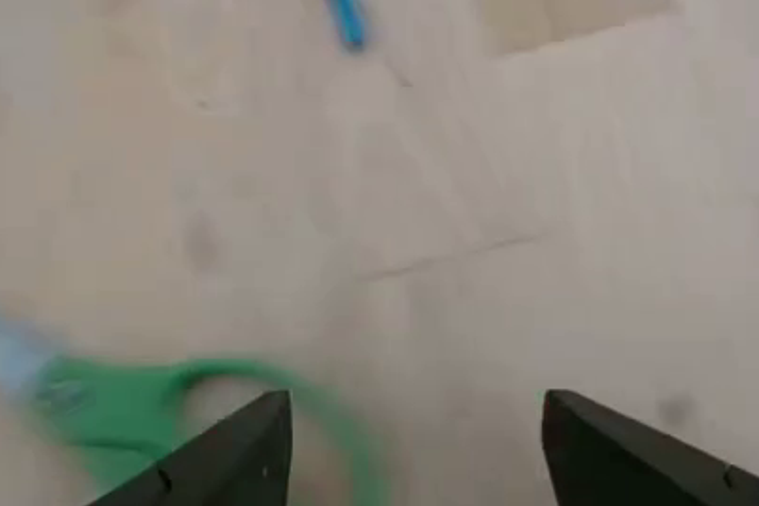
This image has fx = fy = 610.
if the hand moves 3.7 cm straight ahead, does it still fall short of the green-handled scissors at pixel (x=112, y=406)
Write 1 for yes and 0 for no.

0

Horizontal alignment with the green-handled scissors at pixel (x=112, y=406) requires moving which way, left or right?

Easy: left.

